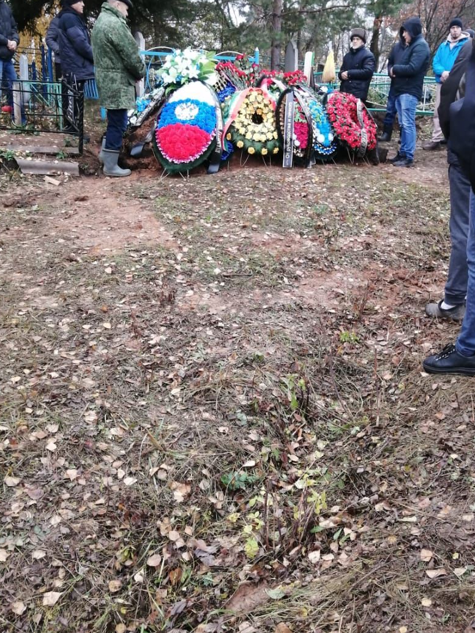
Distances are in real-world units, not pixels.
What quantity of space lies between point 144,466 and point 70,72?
6.52 meters

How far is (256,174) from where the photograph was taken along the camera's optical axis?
7.26 meters

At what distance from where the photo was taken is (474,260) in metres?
2.80

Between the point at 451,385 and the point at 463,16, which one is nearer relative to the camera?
the point at 451,385

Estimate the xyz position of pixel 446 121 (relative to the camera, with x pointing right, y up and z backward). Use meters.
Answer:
(0.81, 0.75, -2.15)

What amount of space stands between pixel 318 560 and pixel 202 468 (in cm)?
72

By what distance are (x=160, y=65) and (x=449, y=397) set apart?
32.1ft

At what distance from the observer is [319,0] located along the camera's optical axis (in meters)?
12.9

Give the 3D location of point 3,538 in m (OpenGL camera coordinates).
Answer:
(-0.99, -0.94, -2.50)

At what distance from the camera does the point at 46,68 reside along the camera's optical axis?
12023 mm

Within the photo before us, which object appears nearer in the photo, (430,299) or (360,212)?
(430,299)

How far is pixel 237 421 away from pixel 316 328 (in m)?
1.09

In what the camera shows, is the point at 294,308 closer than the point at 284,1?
Yes

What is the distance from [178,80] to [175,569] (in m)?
6.39

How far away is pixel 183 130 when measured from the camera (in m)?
6.98

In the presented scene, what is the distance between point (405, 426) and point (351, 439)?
294mm

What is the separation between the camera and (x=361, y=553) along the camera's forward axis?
239 cm

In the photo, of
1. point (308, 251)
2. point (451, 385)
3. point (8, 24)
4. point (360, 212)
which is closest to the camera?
point (451, 385)

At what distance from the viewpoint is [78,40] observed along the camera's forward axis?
744 cm

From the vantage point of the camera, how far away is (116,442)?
297cm

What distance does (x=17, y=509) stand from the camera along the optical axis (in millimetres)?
2616

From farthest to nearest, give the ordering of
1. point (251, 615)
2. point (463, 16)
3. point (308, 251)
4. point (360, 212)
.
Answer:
1. point (463, 16)
2. point (360, 212)
3. point (308, 251)
4. point (251, 615)

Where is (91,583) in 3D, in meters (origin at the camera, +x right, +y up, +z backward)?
(-0.59, -1.07, -2.37)
